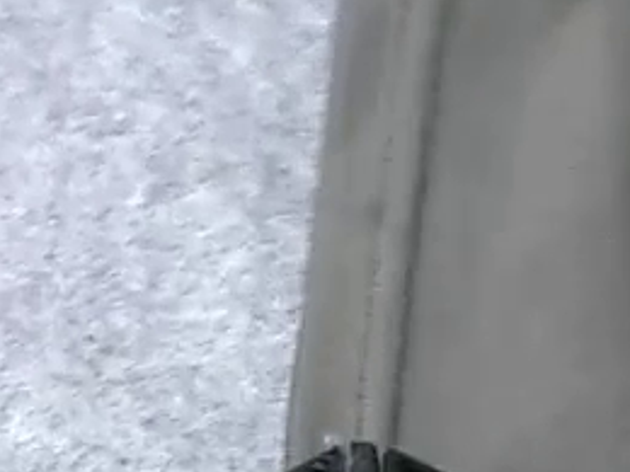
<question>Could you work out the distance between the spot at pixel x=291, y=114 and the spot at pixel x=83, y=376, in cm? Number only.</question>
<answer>6</answer>
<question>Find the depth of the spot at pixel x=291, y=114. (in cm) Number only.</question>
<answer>20</answer>
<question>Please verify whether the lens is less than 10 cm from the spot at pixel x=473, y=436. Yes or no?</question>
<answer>No</answer>
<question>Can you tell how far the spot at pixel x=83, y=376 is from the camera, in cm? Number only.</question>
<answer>21</answer>
